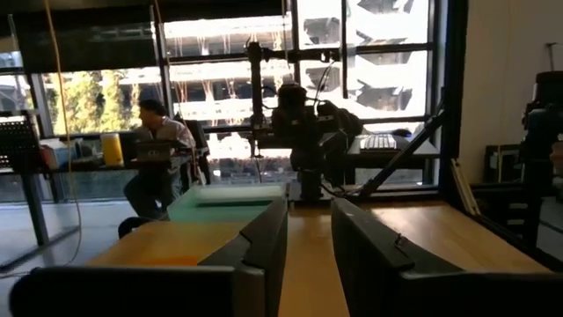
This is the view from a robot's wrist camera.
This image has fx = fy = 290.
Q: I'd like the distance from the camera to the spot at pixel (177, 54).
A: approx. 10.2 feet
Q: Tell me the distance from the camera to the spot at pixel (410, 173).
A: approx. 3.1 feet
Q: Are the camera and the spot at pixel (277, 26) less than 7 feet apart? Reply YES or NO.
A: NO
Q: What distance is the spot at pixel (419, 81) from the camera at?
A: approx. 10.2 feet
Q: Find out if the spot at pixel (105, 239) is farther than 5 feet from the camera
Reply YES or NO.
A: YES
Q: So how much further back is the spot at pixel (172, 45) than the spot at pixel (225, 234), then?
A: approx. 8.4 feet
